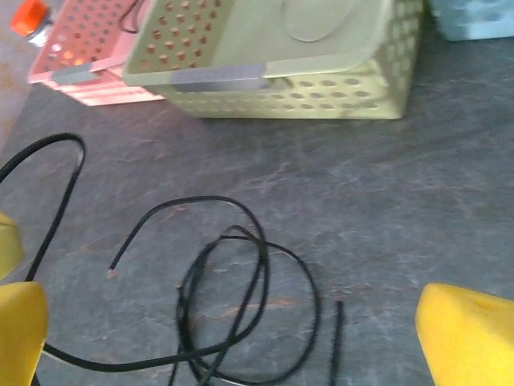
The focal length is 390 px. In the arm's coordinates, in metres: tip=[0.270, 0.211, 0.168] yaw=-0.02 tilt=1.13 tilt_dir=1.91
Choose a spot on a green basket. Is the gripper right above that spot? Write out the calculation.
Green basket: pixel (213, 50)
Spot straight below the gripper: (408, 350)
Error right in the image ≈ -0.120 m
Error up in the image ≈ 0.272 m
Image right, in the arm's axes = (cos(yaw), sin(yaw)) = (cos(-0.02), sin(-0.02)) = (1.000, -0.020)
Image up, in the arm's axes = (-sin(yaw), cos(yaw)) = (0.020, 1.000)
Move = error right * image right + error up * image up = -0.120 * (1.000, -0.020) + 0.272 * (0.020, 1.000) = (-0.115, 0.274) m
Goal = tip + move = (0.270, 0.211) + (-0.115, 0.274) = (0.155, 0.485) m
Length of the move = sqrt((-0.115)^2 + 0.274^2) = 0.297 m
Lined up (within 0.02 m)? 0.297 >= 0.02, so no
